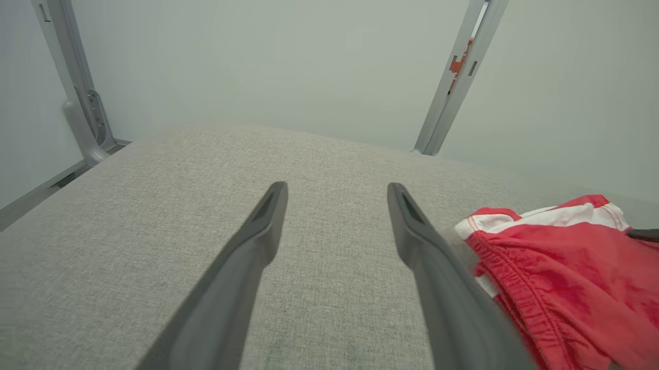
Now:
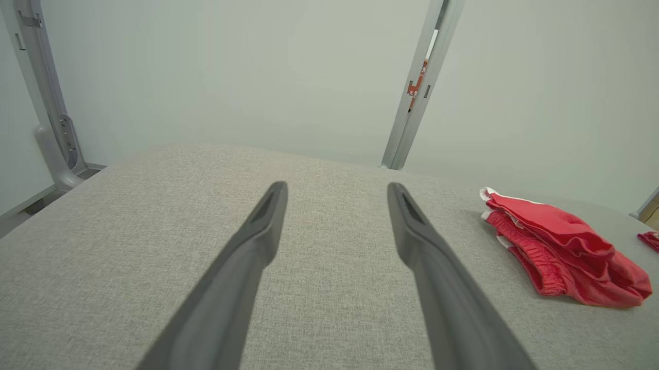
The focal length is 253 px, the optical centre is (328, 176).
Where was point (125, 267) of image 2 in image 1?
[140, 262]
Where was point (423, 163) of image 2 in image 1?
[461, 149]
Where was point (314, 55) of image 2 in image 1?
[348, 25]
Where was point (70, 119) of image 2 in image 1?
[98, 94]
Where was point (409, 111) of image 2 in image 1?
[448, 93]
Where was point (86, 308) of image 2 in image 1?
[95, 309]
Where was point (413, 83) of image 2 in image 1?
[457, 59]
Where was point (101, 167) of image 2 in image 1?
[127, 143]
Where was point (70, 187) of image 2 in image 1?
[97, 163]
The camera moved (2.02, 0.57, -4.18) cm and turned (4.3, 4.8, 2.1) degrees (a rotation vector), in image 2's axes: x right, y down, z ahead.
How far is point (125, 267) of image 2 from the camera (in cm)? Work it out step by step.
In image 1: (140, 262)
Lens distortion: too large to triangulate
Depth ≈ 21.1 cm
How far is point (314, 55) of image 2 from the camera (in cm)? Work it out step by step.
In image 1: (348, 25)
Lens distortion: small
Corrected for the turn = (348, 25) rotated by (-4.3, -4.8, -2.1) degrees = (321, 50)
Shift in x = 321 − 314 = 7 px, too small to triangulate
Depth ≈ 64.8 cm
